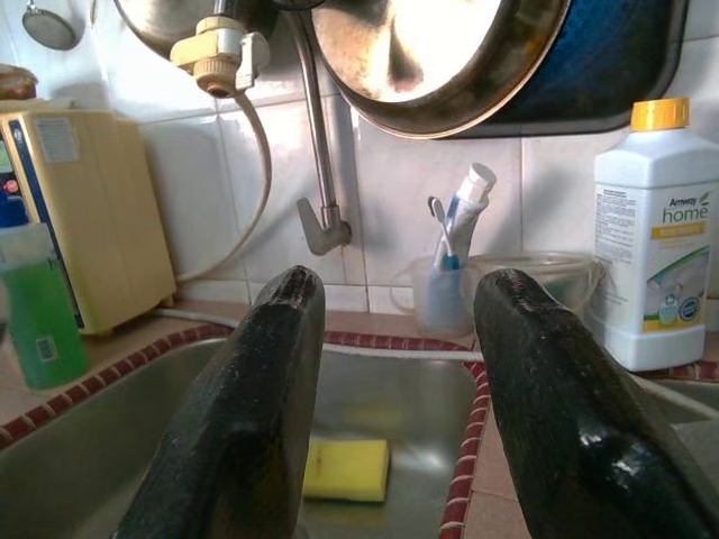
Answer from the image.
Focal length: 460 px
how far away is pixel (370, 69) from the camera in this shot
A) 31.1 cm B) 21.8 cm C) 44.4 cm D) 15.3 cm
C) 44.4 cm

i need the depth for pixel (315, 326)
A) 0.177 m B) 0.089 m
B) 0.089 m

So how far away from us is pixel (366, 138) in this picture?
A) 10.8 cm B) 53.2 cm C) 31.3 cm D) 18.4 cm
B) 53.2 cm

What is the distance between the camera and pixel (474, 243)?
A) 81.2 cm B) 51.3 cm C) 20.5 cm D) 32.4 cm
B) 51.3 cm

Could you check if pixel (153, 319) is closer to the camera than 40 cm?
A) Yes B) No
B) No

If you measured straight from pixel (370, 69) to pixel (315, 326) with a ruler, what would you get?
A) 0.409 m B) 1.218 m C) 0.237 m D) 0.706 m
A) 0.409 m

